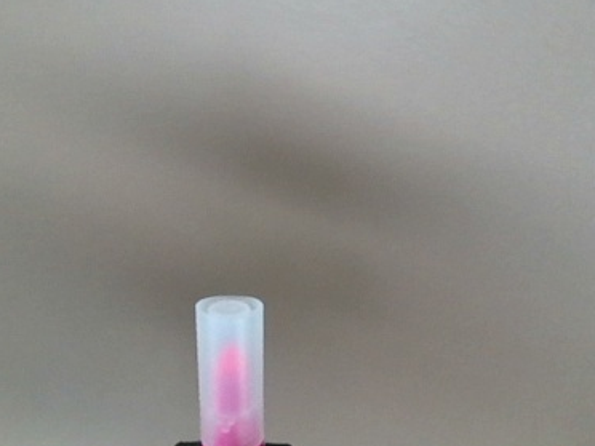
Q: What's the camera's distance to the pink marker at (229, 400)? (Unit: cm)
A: about 13.6cm
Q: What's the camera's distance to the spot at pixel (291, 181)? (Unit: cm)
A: about 34.0cm
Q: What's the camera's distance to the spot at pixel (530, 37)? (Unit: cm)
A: about 31.6cm
